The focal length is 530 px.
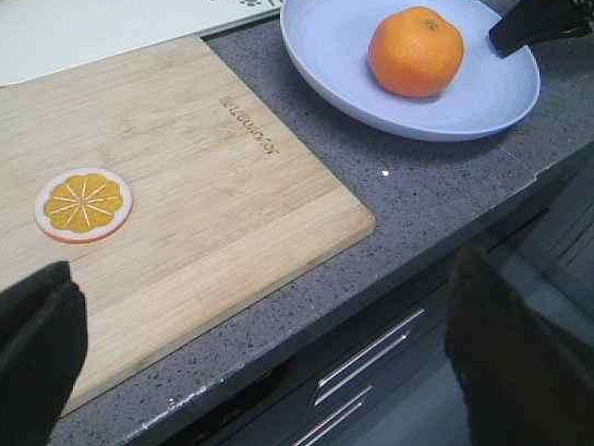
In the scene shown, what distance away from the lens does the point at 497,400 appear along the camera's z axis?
3.50 inches

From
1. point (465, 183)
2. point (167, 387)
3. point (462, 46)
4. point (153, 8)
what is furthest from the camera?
point (153, 8)

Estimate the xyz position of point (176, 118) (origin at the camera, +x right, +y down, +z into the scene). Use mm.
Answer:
(-90, -78, 393)

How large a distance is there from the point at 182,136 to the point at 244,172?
0.182ft

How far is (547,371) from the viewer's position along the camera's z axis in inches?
3.09

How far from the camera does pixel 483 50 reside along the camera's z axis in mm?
509

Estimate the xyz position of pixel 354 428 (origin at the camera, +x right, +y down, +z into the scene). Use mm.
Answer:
(113, 403, 1095)

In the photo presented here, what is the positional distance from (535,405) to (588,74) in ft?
1.763

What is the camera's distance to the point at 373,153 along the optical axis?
0.421m

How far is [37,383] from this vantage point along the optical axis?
0.274 feet

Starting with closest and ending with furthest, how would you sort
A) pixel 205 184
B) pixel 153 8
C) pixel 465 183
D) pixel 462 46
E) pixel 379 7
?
pixel 205 184 < pixel 465 183 < pixel 462 46 < pixel 153 8 < pixel 379 7

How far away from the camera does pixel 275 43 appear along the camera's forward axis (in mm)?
494

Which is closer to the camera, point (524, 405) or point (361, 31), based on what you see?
point (524, 405)

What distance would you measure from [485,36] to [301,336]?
1.174 ft

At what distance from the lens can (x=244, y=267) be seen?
32.5cm

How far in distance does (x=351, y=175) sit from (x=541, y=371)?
0.329m

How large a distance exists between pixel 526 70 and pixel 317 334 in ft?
1.014

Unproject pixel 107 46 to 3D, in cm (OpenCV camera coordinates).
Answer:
(-16.4, -15.2, 45.0)

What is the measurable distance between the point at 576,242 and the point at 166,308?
1.053 metres

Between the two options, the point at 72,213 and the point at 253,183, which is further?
the point at 253,183

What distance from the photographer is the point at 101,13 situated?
0.478m

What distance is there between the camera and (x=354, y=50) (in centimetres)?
49.0

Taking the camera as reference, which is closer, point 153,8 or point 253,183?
point 253,183
